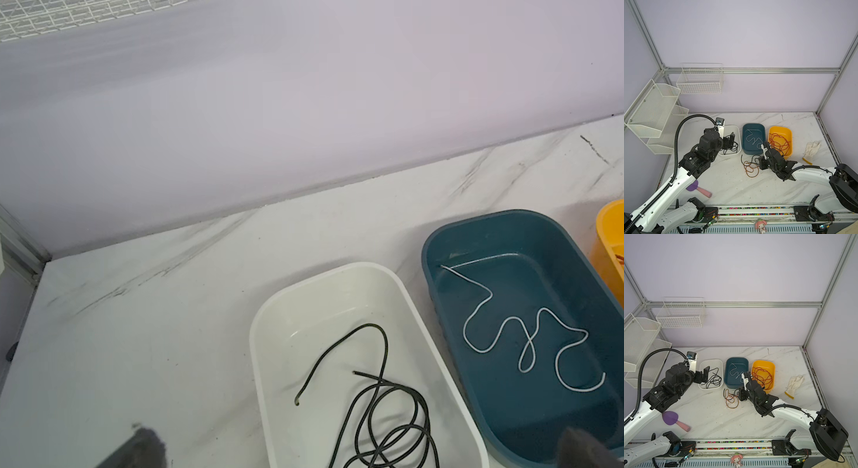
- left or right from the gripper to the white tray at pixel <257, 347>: Left.
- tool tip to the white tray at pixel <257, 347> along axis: 23.9cm.
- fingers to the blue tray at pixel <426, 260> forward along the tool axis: 30.5cm.
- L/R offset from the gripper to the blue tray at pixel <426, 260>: Right: 7.1cm.
